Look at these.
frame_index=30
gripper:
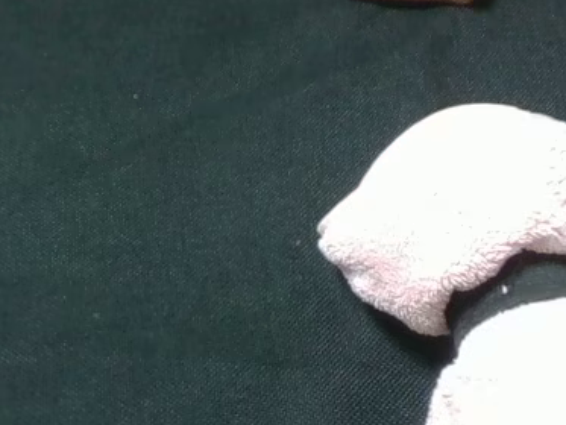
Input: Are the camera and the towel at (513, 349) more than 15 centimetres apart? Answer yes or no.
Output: yes
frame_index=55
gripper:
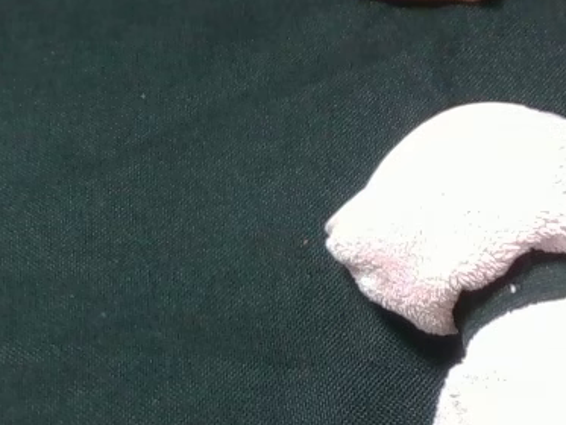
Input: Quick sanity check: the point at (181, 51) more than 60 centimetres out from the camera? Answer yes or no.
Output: no
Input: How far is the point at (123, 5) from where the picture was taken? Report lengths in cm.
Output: It's about 52.1 centimetres away.
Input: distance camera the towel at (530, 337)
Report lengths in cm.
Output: 30.5 centimetres or so.
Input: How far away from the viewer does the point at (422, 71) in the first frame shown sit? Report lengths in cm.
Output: Approximately 46.9 centimetres.
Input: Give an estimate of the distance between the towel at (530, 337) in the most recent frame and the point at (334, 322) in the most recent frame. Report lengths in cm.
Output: approx 10.7 centimetres
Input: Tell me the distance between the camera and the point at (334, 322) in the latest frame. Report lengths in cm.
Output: Looks like 39.4 centimetres.
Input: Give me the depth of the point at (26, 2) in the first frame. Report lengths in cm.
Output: 52.7 centimetres or so.
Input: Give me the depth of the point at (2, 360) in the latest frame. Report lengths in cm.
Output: The depth is 40.0 centimetres.
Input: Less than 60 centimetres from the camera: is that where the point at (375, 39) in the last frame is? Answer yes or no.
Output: yes
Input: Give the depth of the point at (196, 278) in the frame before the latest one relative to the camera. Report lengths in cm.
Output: Roughly 41.3 centimetres.
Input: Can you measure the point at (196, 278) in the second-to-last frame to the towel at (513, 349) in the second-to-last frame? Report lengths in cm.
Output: ~16.0 centimetres
